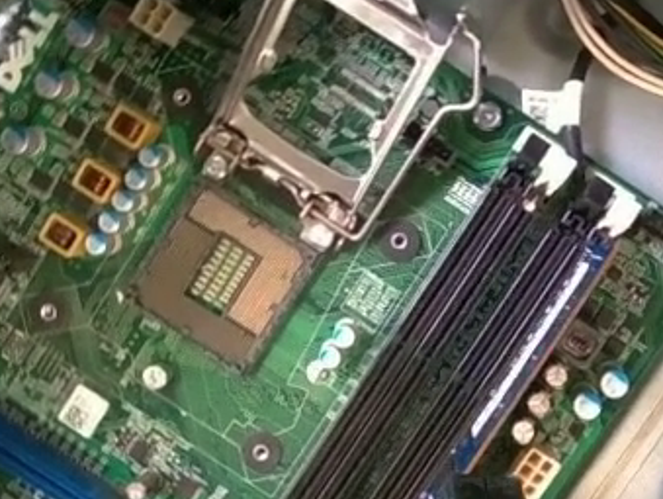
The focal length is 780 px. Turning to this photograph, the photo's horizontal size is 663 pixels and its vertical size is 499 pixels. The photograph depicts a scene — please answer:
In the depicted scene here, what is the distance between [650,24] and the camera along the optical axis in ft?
0.673

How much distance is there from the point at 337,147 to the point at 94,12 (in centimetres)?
8.0

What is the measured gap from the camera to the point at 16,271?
23.9 centimetres

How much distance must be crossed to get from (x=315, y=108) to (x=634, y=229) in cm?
9.7

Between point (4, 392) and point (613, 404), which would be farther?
point (4, 392)

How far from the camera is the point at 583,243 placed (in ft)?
0.671

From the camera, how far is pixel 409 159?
205 millimetres

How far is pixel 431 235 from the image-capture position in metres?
0.220

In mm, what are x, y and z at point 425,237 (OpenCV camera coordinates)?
(27, -3, 221)

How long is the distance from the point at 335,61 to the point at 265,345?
0.276 feet

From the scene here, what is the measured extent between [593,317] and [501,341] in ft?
0.092

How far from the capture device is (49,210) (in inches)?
9.35

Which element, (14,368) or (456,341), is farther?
(14,368)

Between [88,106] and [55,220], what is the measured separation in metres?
0.034

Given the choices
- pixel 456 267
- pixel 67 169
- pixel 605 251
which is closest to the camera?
pixel 605 251

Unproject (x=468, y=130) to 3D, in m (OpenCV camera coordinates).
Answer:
(0.039, -0.034, 0.216)

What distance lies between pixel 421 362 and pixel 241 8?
0.370 ft

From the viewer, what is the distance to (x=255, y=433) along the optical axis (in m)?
0.232

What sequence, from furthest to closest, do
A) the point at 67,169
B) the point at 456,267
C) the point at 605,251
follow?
the point at 67,169, the point at 456,267, the point at 605,251

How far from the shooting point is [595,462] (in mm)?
227

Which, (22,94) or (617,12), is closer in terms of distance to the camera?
(617,12)

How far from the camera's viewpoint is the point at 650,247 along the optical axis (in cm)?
21.1

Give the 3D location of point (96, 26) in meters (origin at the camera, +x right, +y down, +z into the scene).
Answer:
(-0.065, -0.063, 0.228)
